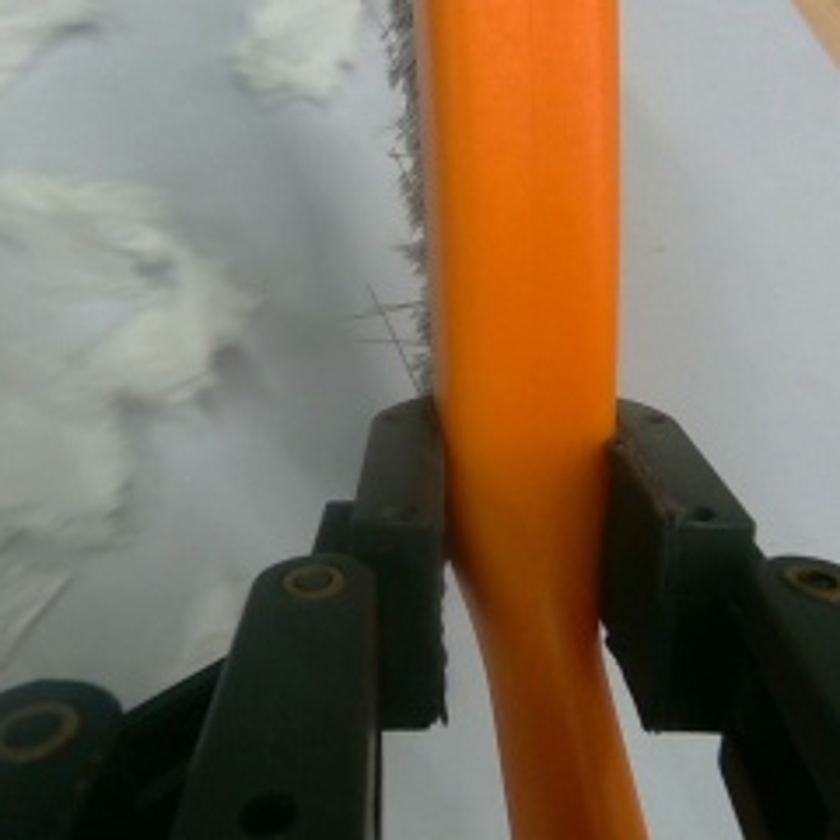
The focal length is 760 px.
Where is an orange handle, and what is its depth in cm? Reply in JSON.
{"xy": [516, 57], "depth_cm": 8.0}
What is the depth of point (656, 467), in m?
0.09
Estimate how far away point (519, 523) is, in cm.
9.2
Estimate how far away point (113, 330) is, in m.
0.19
